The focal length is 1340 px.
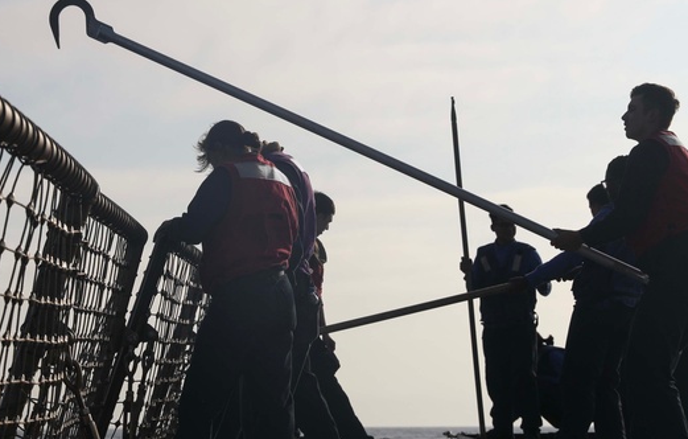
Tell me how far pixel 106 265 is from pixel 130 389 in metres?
0.99

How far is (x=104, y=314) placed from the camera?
18.1ft

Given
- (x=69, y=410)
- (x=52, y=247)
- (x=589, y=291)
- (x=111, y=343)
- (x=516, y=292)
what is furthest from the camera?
(x=516, y=292)

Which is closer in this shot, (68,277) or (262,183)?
(68,277)

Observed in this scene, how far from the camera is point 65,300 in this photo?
4.31 meters

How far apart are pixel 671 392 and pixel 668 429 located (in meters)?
0.17

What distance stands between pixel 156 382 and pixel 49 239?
3468 mm

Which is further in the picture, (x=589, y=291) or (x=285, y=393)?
(x=589, y=291)

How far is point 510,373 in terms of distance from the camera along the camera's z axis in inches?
461

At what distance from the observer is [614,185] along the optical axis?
7512mm

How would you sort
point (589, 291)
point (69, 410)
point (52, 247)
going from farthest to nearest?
point (589, 291) → point (69, 410) → point (52, 247)

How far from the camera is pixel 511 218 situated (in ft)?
25.9

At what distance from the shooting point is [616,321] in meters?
7.47

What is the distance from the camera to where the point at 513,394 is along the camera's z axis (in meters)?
11.7

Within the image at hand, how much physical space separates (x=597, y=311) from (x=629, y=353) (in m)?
1.44

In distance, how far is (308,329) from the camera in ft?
23.2

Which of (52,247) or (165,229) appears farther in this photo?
(165,229)

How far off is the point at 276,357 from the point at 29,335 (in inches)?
62.2

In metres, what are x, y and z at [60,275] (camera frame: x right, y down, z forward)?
(-0.89, 0.18, 4.14)

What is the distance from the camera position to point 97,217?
4929 millimetres

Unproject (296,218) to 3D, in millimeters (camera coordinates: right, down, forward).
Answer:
(-198, -3, 5577)

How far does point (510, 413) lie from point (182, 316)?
4.33 m

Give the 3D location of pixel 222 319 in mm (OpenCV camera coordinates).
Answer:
(-480, 394, 5287)
